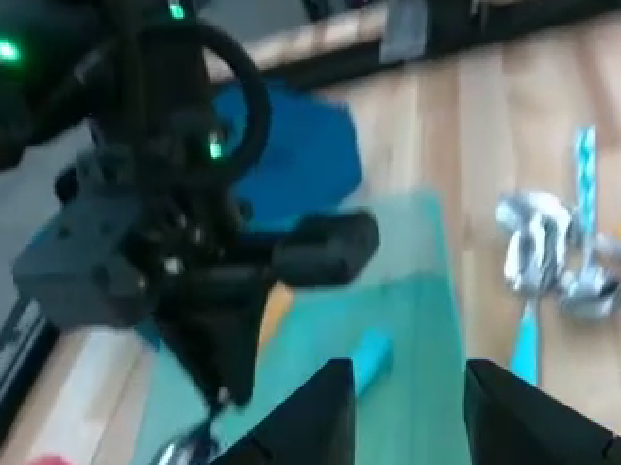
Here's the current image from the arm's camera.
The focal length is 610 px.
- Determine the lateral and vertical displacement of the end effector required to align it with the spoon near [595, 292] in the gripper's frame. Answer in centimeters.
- The gripper should go 13.7 cm right and 7.8 cm down.
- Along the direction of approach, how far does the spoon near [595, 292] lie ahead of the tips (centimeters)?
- 25.1 cm or so.
